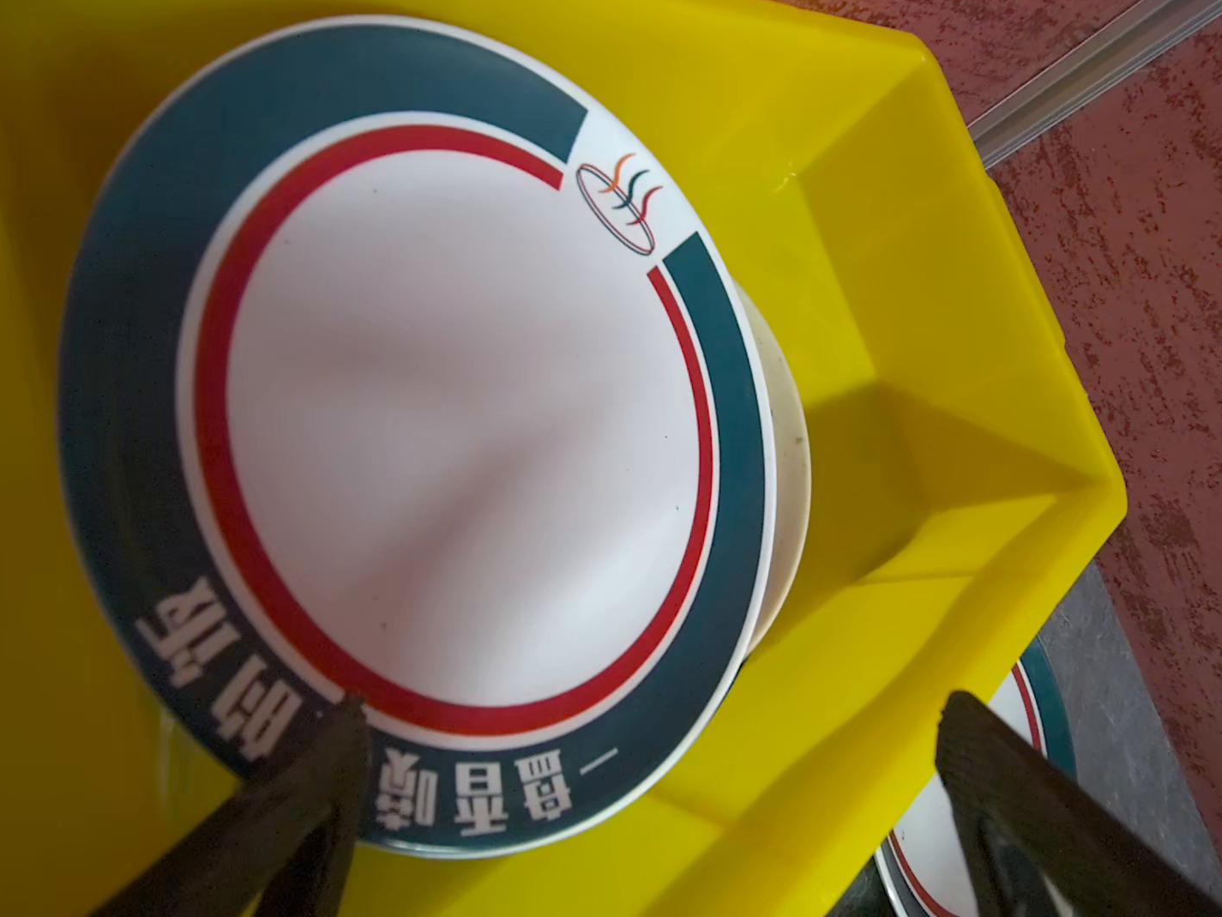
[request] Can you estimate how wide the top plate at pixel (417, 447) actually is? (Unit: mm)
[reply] About 168 mm, judging by the image.
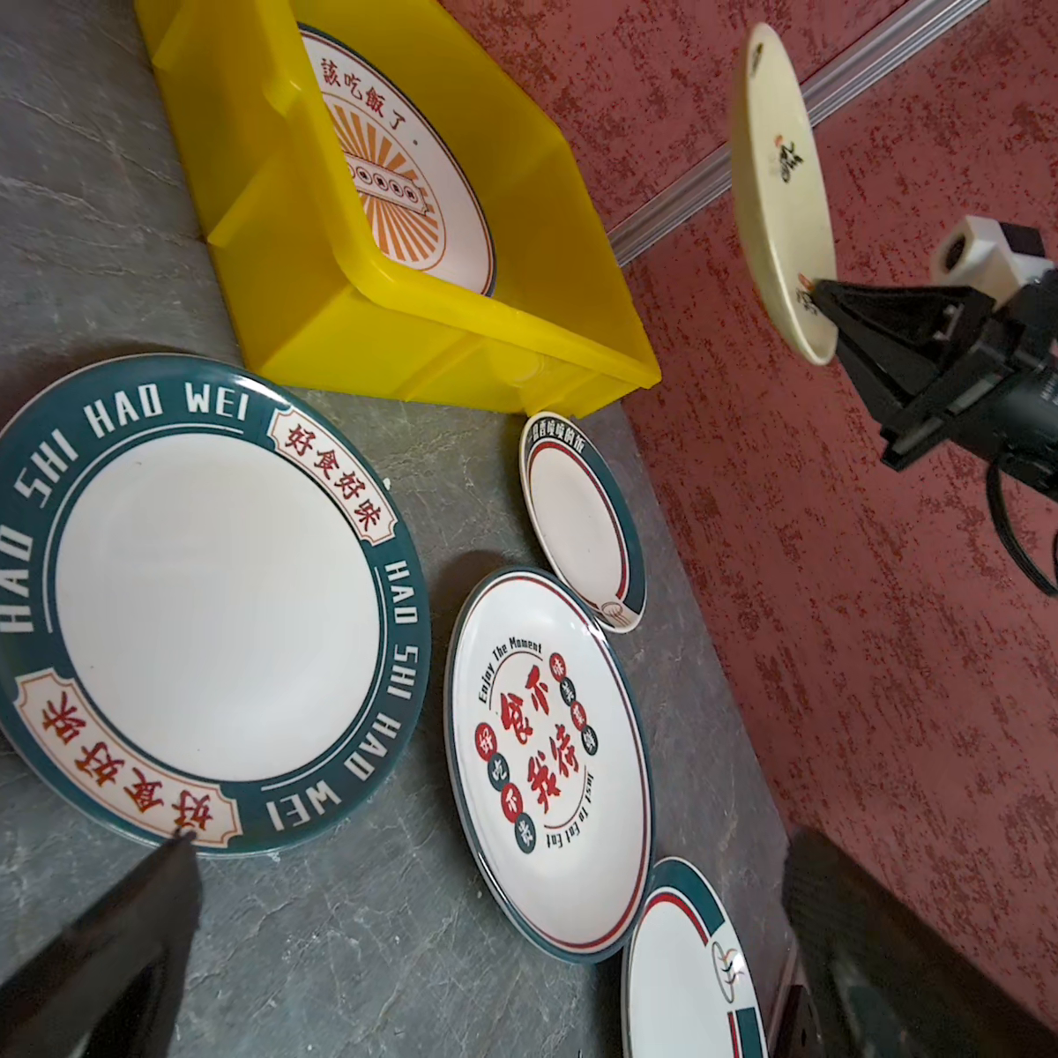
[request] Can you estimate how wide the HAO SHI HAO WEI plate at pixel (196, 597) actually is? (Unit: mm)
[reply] About 174 mm, judging by the image.
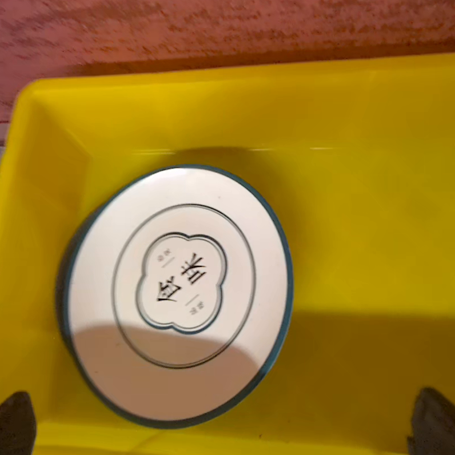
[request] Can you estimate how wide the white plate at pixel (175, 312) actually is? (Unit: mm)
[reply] About 176 mm, judging by the image.
